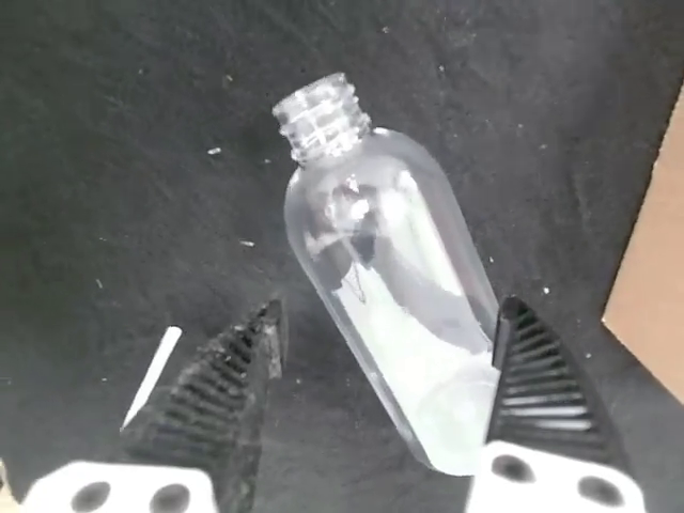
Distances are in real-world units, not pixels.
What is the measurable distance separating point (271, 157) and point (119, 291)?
0.064m

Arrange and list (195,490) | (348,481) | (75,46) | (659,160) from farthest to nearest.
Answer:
(348,481), (659,160), (75,46), (195,490)

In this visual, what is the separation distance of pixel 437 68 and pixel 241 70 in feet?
0.172

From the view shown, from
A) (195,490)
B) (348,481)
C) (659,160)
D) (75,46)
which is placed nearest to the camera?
(195,490)

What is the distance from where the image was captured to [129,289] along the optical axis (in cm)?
15.0

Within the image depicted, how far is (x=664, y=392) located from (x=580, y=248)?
7.8 centimetres

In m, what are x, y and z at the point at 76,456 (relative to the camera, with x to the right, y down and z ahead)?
(-0.093, 0.074, 0.174)

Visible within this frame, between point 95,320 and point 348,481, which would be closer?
point 95,320

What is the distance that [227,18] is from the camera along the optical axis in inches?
4.81

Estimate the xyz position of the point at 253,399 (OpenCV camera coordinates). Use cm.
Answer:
(-1.7, 3.0, 9.8)

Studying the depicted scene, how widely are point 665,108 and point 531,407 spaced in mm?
106

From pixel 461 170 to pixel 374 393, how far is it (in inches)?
3.30

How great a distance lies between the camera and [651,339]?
142 mm

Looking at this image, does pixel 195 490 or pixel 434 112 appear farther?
pixel 434 112

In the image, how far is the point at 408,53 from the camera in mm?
128

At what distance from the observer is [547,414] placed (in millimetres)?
86

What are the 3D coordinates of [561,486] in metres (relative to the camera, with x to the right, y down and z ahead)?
(0.033, 0.035, 0.072)

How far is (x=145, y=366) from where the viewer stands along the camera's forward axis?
0.162 meters

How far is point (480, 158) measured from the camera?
0.465ft

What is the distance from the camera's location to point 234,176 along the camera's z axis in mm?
138

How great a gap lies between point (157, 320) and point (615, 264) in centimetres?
15.0

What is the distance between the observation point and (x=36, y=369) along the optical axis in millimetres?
160

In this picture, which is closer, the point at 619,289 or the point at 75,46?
the point at 75,46
